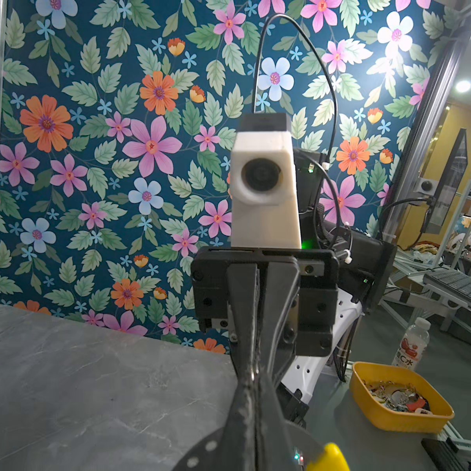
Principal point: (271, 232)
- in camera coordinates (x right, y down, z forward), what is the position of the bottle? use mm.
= (498, 302, 830)
